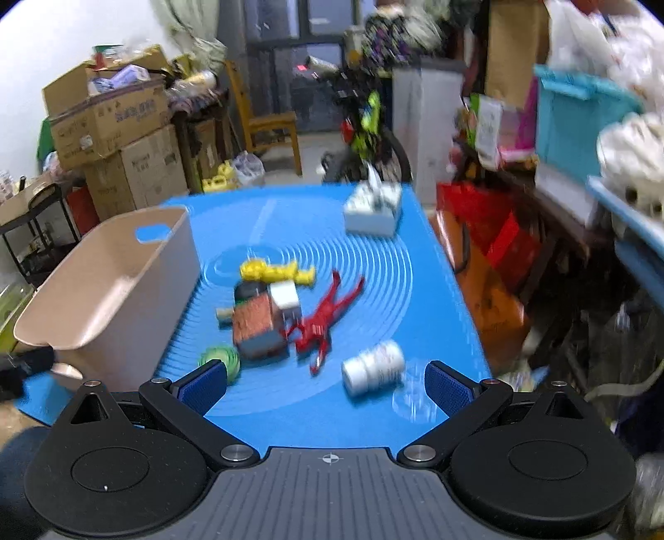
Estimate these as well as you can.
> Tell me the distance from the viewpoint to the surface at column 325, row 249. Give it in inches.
Approximately 20.7 inches.
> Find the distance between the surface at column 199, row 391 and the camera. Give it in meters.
Approximately 0.105 meters.
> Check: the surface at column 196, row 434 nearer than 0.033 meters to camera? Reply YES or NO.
NO.
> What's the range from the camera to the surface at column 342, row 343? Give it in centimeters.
36.8 centimeters from the camera.
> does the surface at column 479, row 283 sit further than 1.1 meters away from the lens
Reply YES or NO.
NO.
